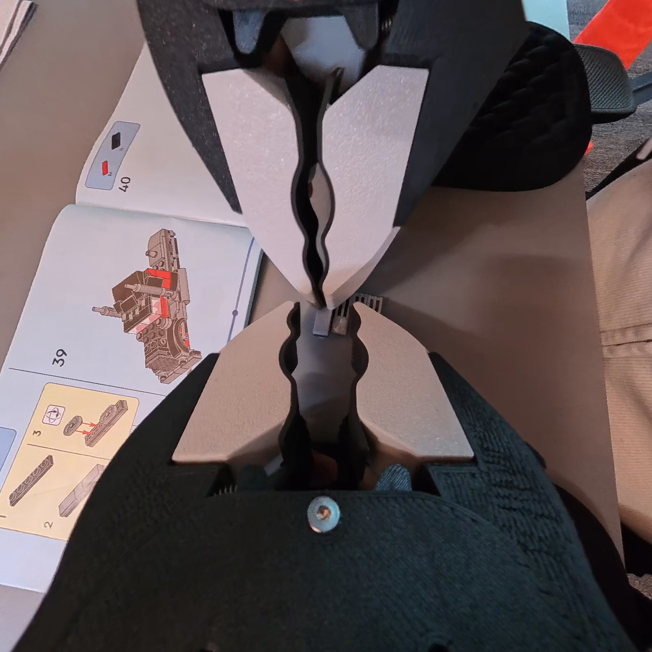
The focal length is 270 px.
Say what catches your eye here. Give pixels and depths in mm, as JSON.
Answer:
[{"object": "open instruction booklet", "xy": [123, 300], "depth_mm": 159}, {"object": "grey lego assembly", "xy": [323, 324], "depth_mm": 146}, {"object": "black chair", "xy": [528, 106], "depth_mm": 165}]

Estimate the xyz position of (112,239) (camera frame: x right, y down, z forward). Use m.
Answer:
(-0.131, -0.053, 0.167)

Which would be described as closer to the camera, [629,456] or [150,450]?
[150,450]

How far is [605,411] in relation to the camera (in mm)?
142

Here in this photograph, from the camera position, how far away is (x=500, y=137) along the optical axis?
160 mm

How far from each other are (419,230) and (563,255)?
8.6cm

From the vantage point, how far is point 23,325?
0.156 m

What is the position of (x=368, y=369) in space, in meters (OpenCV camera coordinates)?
(0.014, 0.014, 0.087)

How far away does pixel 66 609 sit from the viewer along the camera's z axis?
42mm

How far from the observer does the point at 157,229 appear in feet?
0.555

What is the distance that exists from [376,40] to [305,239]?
5.6 centimetres

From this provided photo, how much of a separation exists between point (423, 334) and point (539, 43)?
0.205 m

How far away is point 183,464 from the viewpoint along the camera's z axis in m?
0.062

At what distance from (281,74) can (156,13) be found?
3.3 cm

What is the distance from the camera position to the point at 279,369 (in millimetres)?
87

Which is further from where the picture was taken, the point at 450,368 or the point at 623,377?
the point at 623,377

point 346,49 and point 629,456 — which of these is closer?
point 346,49

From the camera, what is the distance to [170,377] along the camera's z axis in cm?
14.8
